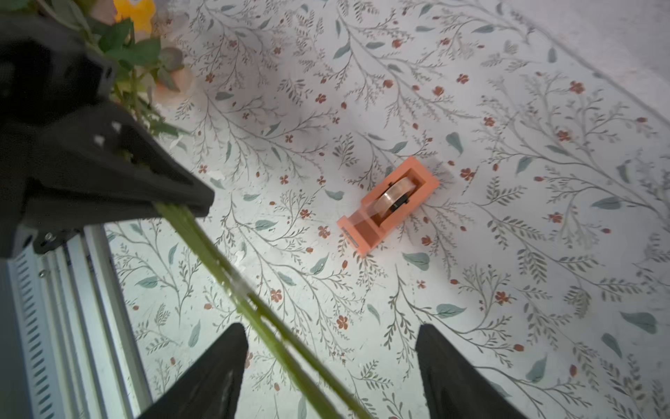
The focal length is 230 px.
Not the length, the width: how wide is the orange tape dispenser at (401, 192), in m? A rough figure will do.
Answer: Roughly 0.05 m
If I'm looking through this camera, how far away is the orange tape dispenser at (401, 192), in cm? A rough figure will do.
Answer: Roughly 24 cm
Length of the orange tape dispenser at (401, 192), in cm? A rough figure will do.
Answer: Roughly 11 cm
